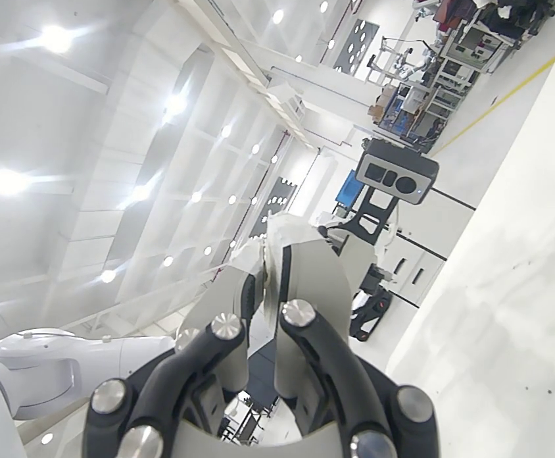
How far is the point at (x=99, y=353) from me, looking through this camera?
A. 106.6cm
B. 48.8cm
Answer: B
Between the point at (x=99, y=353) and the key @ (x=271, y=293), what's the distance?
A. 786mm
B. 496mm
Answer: B
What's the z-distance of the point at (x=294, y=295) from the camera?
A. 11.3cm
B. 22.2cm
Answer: A
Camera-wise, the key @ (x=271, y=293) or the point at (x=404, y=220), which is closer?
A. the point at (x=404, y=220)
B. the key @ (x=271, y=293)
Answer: B
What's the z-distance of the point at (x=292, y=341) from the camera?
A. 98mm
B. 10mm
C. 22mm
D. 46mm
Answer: A
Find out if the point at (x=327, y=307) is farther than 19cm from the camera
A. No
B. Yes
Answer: A
